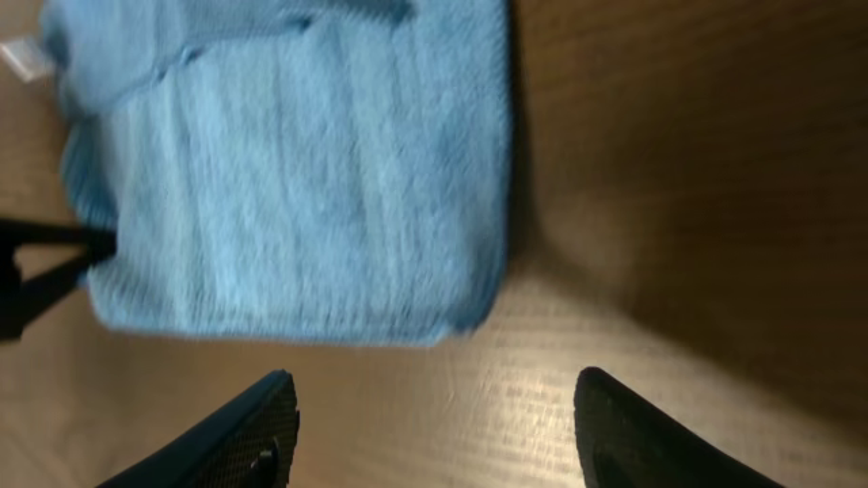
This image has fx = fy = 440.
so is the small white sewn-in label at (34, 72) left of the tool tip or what Yes
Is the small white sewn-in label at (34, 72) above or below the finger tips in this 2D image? Above
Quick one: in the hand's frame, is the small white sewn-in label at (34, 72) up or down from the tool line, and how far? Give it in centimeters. 5 centimeters up
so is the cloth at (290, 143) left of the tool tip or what Yes
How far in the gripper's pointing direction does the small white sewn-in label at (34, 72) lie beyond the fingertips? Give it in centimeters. 27 centimeters
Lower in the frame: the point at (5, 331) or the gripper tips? The gripper tips
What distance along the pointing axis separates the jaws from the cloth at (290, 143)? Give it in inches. 4 inches
